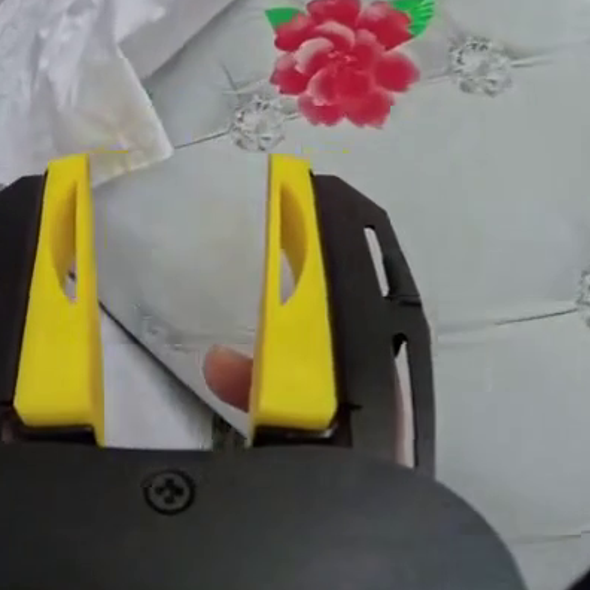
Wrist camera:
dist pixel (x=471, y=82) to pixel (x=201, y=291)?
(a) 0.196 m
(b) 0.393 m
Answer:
(a)
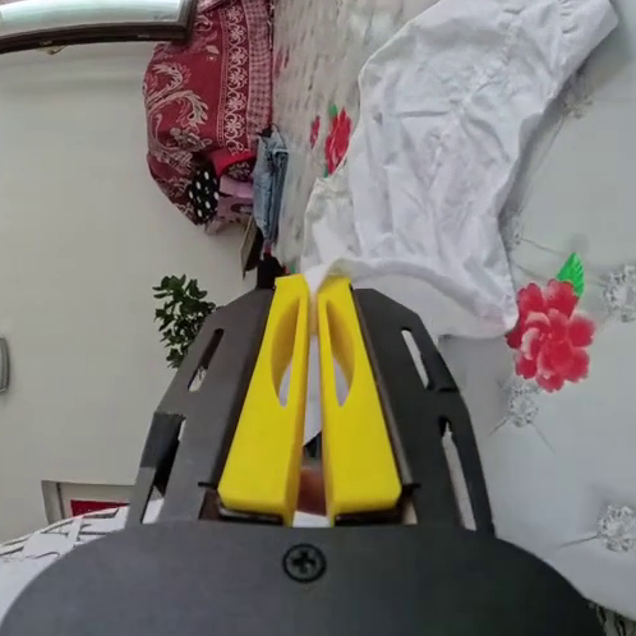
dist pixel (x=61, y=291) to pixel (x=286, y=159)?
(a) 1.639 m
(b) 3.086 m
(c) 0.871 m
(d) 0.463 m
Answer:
(a)
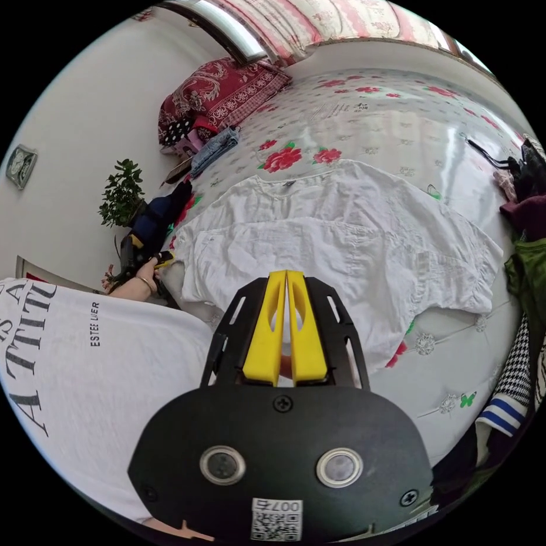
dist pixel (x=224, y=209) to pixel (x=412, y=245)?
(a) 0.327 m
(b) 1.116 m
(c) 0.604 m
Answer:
(c)
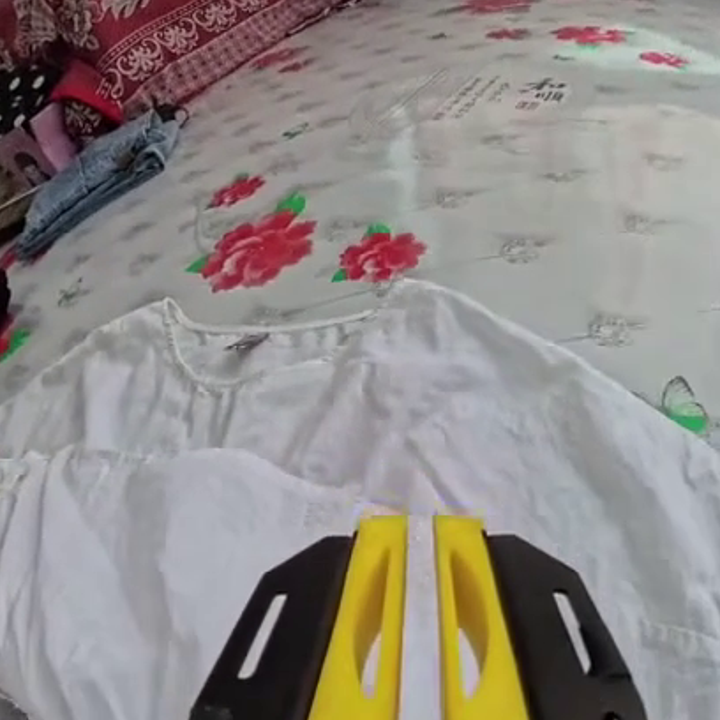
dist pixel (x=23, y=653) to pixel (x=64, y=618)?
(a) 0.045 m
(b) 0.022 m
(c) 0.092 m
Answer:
(a)
